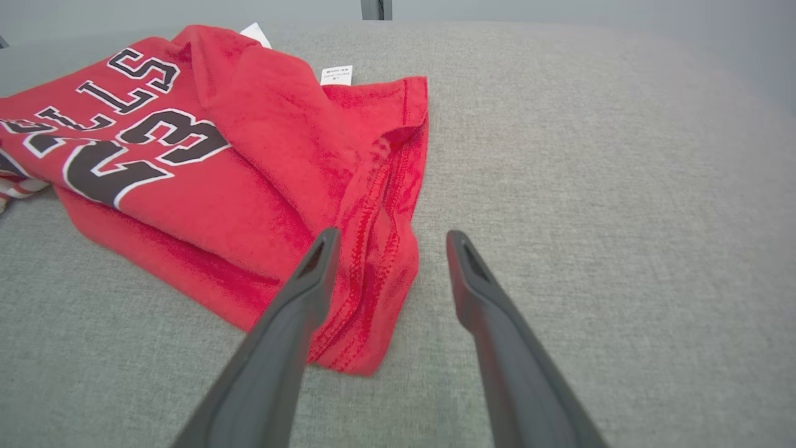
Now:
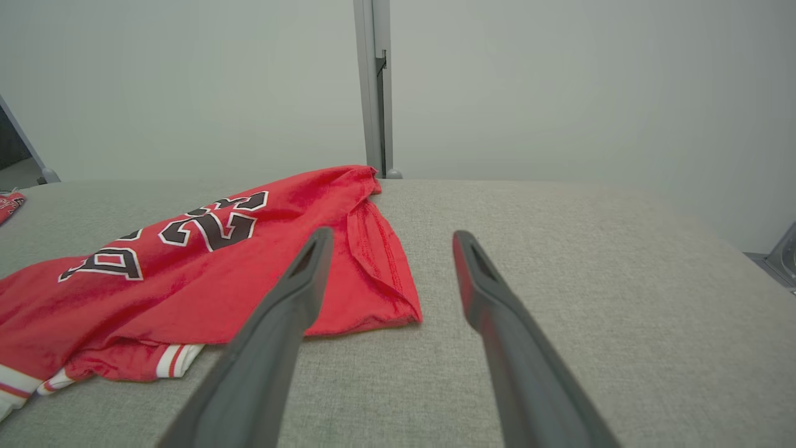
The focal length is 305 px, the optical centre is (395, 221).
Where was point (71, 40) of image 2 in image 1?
out of view
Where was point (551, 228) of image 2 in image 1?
[570, 57]
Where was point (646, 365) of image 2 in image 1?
[661, 167]
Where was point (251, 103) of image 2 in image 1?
out of view
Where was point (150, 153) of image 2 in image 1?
[116, 20]
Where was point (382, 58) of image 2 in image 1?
out of view
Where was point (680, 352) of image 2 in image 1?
[698, 159]
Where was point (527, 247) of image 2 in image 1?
[542, 71]
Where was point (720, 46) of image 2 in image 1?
out of view
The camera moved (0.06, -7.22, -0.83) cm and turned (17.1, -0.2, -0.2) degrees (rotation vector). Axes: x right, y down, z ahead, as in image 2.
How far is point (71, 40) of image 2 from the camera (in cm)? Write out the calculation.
Match in image 1: out of view, so can't triangulate
Depth by eye ≈ 63.1 cm
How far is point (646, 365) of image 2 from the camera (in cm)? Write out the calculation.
Match in image 1: (661, 167)
Lens distortion: too large to triangulate
Depth by eye ≈ 19.2 cm
